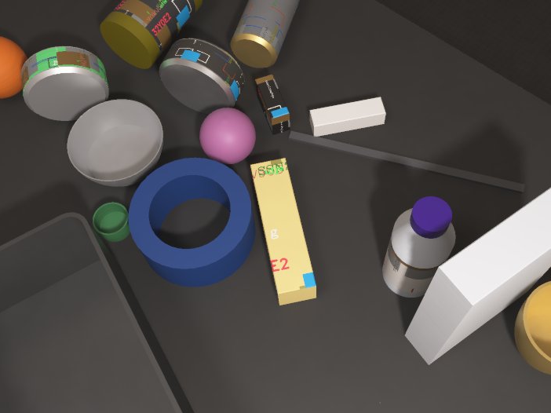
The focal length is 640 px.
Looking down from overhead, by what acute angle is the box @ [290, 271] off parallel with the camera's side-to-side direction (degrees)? 79
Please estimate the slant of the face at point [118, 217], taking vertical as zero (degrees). 90
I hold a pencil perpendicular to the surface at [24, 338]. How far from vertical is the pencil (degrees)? 0
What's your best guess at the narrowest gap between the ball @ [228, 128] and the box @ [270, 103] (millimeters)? 19
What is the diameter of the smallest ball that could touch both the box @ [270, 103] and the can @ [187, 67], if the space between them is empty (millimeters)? 12
